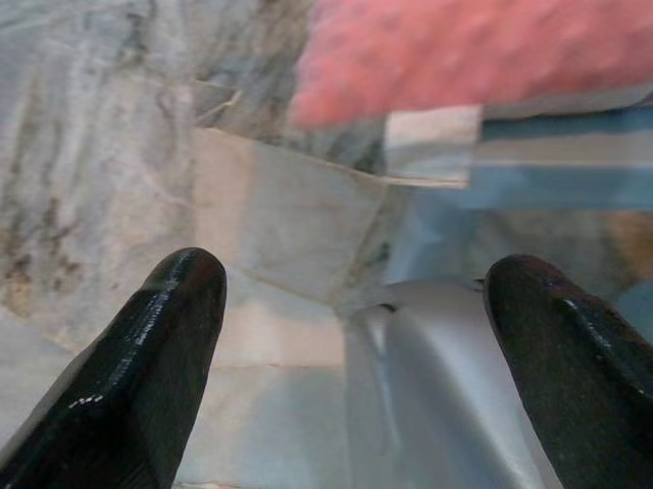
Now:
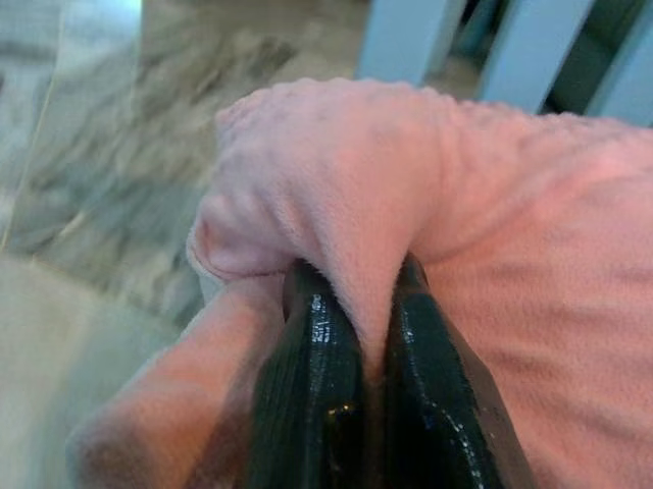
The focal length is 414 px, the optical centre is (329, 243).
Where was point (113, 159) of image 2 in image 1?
[251, 45]
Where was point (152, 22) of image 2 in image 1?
out of view
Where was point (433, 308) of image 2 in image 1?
on the gripper
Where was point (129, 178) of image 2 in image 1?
[266, 57]
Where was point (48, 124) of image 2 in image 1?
[195, 30]
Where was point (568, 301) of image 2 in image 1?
out of view
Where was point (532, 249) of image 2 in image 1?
out of view
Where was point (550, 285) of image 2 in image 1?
out of view
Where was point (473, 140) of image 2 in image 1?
out of view
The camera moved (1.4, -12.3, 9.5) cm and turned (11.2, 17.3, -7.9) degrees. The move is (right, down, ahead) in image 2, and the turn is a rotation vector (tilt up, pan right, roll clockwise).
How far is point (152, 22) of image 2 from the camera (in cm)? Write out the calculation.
In image 1: out of view, so can't triangulate
Depth ≈ 102.4 cm
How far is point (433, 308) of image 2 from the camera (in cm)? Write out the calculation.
In image 1: it moves with the camera, so can't triangulate
Depth ≈ 6.7 cm
